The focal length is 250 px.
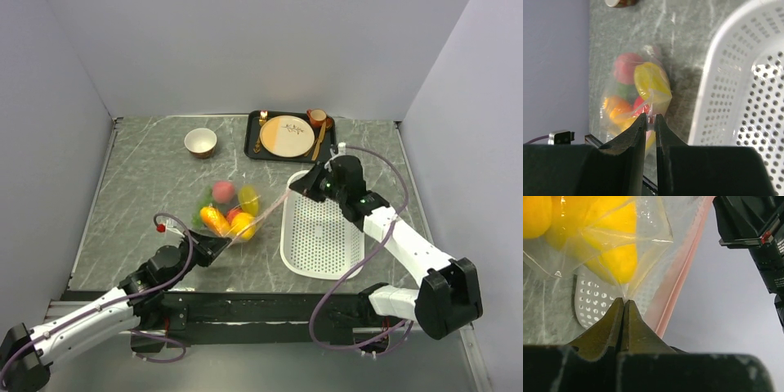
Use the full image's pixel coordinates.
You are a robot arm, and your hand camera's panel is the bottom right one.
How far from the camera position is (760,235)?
31.1 cm

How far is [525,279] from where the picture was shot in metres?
0.246

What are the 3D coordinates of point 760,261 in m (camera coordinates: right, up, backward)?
(0.156, 0.048, -0.368)

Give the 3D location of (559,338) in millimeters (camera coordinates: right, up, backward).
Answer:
(-123, -58, -320)

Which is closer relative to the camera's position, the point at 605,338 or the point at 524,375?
the point at 524,375

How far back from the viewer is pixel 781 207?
0.331m

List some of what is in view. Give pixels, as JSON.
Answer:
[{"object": "pale pink zipper", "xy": [682, 270]}]

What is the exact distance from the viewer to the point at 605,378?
5.3cm

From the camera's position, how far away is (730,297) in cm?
78.3

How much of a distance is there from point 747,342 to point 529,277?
2.275ft

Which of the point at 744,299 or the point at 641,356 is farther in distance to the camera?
the point at 744,299

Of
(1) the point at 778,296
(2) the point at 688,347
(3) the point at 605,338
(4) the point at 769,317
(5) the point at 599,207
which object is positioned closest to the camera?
(3) the point at 605,338

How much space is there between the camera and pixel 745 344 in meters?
0.783

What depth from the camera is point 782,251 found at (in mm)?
347

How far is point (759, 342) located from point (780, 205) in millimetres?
538

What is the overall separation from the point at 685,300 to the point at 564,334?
0.533m

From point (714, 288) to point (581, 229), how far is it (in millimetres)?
673

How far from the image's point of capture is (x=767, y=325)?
76.5 centimetres
